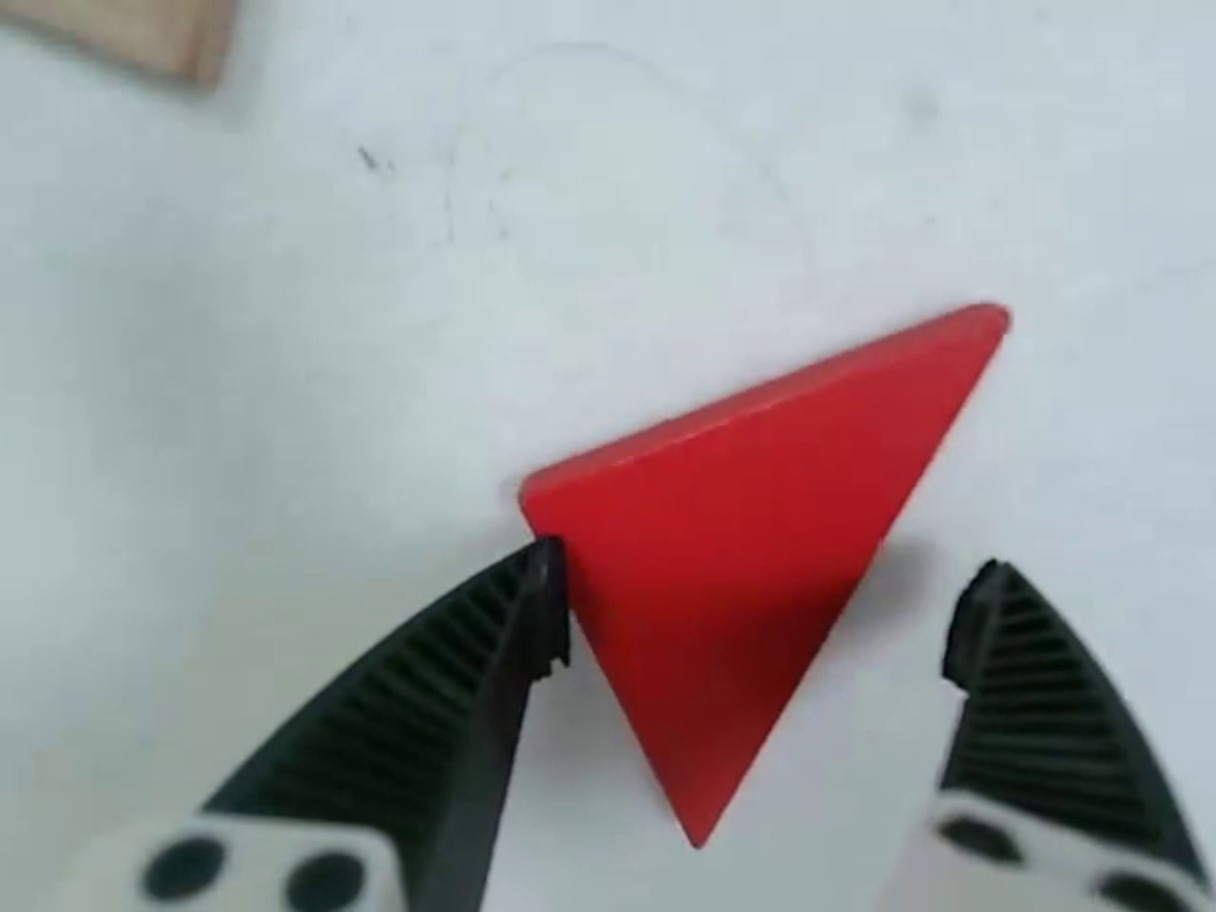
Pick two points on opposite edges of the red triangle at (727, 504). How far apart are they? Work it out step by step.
Real size ≈ 4.5 cm
Endpoints: (619, 441), (858, 582)
Size in pixels = √((858 − 619)² + (582 − 441)²) = 277 px
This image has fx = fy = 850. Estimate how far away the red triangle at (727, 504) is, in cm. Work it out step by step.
Depth = focal length × real size ÷ size in pixels = 850 × 4.5 ÷ 277 = 13.8 cm
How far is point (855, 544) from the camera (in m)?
0.13
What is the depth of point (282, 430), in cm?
13.5
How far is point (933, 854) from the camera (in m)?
0.07
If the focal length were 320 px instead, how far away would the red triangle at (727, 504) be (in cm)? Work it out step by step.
Depth = focal length × real size ÷ size in pixels = 320 × 4.5 ÷ 277 = 5.2 cm
